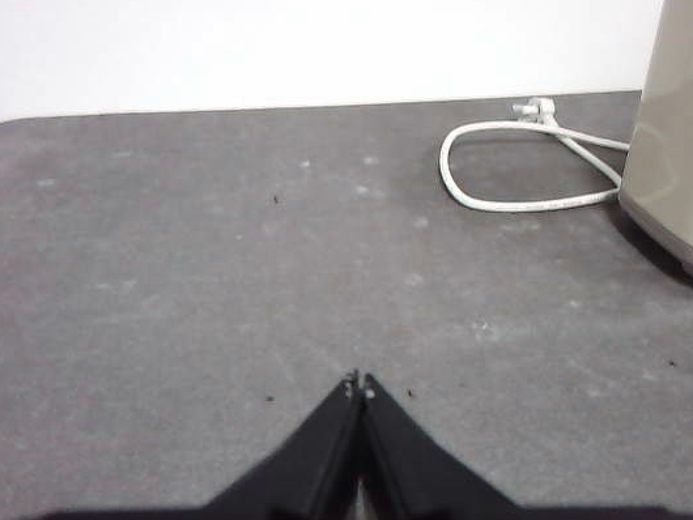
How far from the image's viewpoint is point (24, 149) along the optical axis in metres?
0.625

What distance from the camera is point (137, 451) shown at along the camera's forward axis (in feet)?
0.908

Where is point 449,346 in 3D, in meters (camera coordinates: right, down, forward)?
(0.058, 0.050, 0.335)

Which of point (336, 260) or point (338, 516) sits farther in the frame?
point (336, 260)

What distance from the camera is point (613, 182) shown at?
52.5 centimetres

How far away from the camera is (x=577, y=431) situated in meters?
0.279

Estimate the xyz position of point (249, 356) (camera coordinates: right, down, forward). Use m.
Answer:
(-0.055, 0.054, 0.333)

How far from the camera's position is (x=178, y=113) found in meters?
0.725

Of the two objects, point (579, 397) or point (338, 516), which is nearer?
point (338, 516)

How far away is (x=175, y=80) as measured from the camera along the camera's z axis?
71.1 centimetres

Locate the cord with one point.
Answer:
(515, 205)

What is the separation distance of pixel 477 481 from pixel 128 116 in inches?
28.10

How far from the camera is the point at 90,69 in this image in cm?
69.2

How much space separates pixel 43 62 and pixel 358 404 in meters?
0.709

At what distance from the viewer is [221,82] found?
2.358 feet

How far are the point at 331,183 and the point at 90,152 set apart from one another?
260 millimetres

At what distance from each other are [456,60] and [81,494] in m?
0.648

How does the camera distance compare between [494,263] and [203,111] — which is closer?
[494,263]
